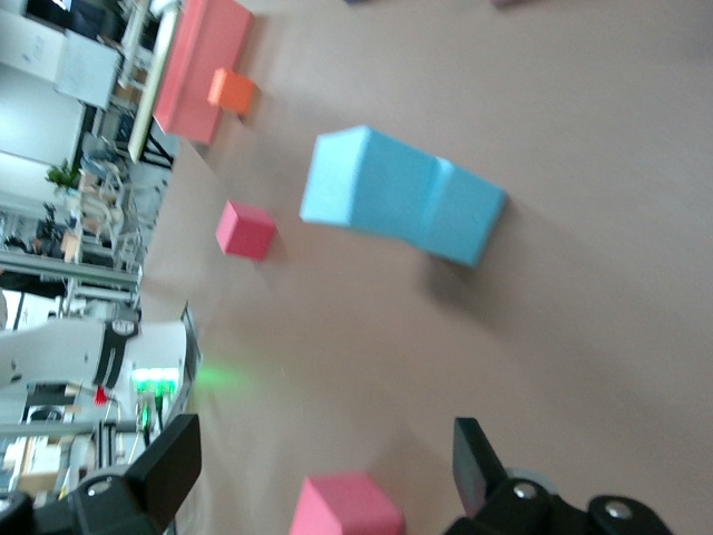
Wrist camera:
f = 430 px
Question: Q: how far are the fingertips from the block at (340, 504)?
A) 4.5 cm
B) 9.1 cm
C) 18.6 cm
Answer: C

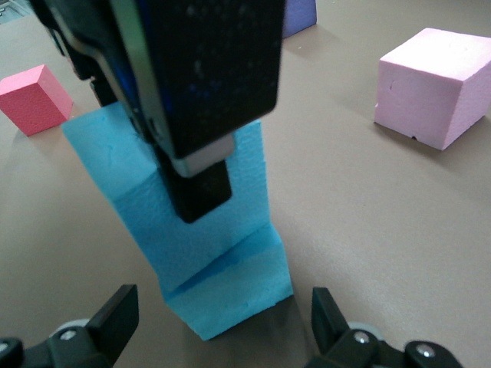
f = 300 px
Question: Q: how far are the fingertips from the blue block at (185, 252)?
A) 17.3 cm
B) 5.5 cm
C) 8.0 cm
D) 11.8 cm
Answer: B

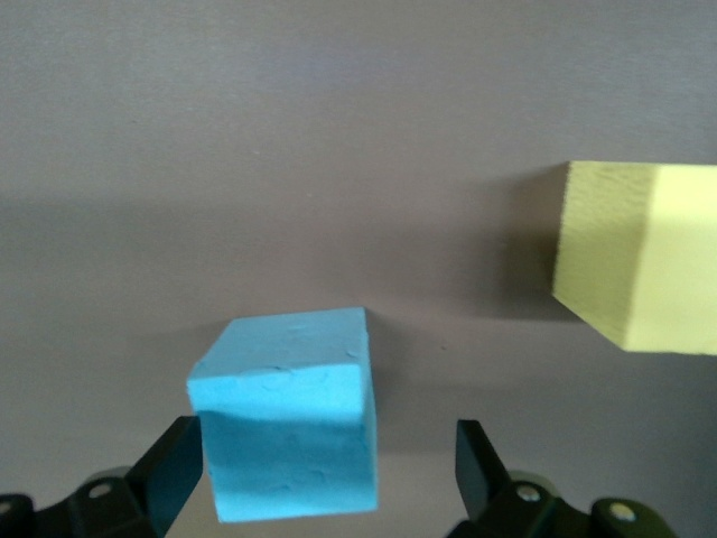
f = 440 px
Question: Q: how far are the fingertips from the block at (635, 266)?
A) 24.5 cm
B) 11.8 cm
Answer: B

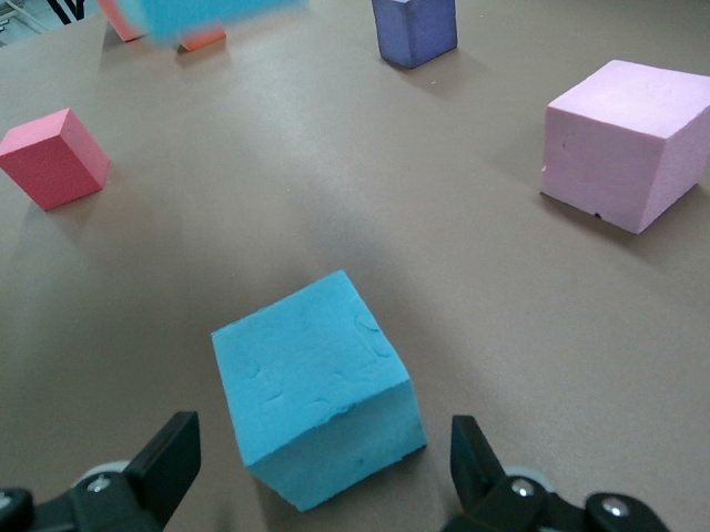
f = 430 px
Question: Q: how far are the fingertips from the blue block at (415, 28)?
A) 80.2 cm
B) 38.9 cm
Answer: B

